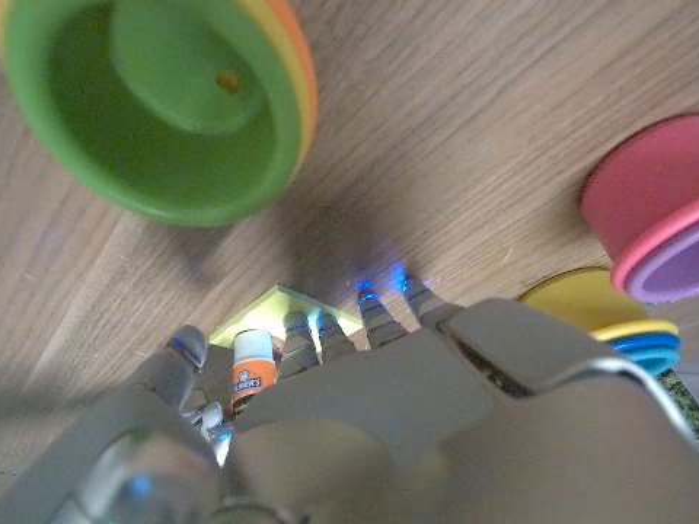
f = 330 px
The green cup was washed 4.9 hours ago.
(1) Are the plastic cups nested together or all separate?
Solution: nested in groups
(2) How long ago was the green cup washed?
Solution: 4.9 hours ago
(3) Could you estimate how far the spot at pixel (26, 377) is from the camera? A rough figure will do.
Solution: 18 cm
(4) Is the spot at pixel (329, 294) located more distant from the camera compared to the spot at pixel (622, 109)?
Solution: yep
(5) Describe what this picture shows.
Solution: A metallic robot hand with blue lights at its fingertips reaches over a wood-grain surface with colourful nested cups, a glue stick and a pale yellow-green square.
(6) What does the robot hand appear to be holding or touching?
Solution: a glue stick and perhaps the yellow-green square
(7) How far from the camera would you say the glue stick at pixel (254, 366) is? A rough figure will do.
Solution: 17 cm
